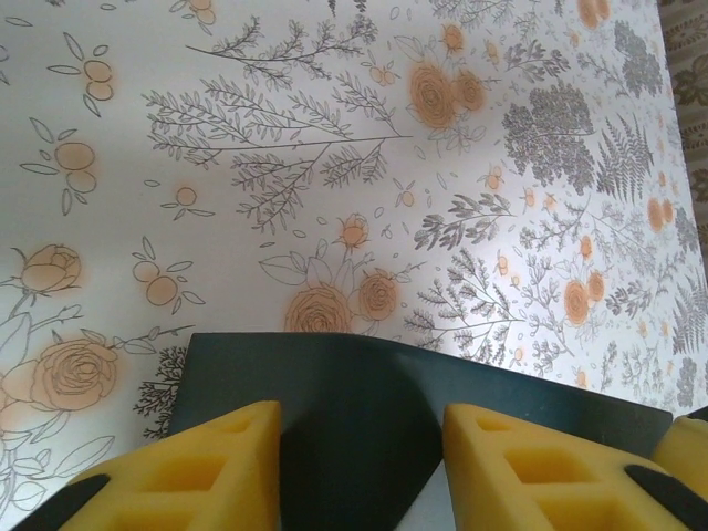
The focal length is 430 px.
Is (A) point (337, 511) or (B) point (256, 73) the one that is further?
(B) point (256, 73)

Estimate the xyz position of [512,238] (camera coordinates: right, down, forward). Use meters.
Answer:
(0.118, -0.021, 0.328)

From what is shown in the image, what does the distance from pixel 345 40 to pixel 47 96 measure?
156 mm

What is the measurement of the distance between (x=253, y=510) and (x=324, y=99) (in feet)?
0.701

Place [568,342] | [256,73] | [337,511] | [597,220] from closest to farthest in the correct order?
[337,511], [256,73], [568,342], [597,220]

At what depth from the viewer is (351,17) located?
0.253m

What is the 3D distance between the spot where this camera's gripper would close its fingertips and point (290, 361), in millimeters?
24

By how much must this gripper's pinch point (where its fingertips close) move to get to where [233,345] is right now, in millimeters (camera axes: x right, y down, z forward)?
(-41, -9, 44)

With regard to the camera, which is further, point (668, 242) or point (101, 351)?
point (668, 242)

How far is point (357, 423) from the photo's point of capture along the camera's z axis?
8.4cm

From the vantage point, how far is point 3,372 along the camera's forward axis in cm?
14.7

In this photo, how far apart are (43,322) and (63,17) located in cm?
11.9

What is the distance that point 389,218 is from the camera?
257mm

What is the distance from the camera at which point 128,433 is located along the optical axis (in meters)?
0.168

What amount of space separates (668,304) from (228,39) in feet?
1.764

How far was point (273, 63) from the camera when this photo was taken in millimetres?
220

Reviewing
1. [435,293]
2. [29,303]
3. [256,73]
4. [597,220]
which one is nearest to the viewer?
[29,303]

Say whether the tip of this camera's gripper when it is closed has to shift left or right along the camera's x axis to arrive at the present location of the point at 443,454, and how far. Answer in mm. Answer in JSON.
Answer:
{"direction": "right", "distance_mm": 17}

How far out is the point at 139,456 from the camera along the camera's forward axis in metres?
0.070

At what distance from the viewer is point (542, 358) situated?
13.26 inches

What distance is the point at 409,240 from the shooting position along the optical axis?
265 mm

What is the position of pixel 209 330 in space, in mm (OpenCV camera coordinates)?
(-65, 28, 189)

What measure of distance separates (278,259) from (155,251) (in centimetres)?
5.6

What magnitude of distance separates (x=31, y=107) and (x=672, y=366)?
608mm

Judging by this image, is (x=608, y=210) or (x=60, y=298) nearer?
(x=60, y=298)

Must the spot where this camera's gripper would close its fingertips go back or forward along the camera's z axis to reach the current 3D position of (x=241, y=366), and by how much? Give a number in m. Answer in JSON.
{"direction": "forward", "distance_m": 0.033}

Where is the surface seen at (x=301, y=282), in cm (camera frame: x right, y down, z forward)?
(-2.9, 0.8, 21.8)
